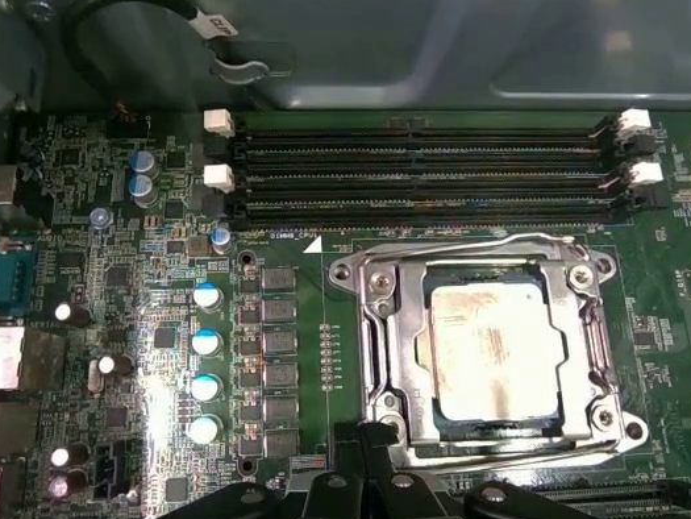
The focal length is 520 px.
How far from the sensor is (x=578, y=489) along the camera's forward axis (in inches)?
6.65

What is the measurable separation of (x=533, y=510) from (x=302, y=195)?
0.12 metres

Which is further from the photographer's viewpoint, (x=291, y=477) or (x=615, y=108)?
(x=615, y=108)

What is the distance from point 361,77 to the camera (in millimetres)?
185

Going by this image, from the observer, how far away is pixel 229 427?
164mm

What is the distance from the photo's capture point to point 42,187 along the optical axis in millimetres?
175

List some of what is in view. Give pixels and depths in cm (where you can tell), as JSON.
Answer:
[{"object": "thin wire locking lever", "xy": [486, 243]}, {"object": "cpu cover", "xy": [390, 322], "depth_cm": 17.2}]

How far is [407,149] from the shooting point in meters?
0.19

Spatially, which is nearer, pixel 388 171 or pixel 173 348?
pixel 173 348

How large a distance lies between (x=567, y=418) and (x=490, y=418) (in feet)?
0.08

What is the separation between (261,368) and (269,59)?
10.2 cm

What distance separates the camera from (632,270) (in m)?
0.19

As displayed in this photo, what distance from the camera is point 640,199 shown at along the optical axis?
181mm

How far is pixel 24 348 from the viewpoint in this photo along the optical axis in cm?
13.7

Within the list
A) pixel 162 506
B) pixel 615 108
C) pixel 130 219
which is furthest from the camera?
pixel 615 108

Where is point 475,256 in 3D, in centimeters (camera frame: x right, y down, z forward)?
(4.5, -0.1, 18.3)

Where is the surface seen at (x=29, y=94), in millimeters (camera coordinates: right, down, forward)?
(-89, -46, 141)

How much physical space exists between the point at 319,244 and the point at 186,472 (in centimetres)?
8.4
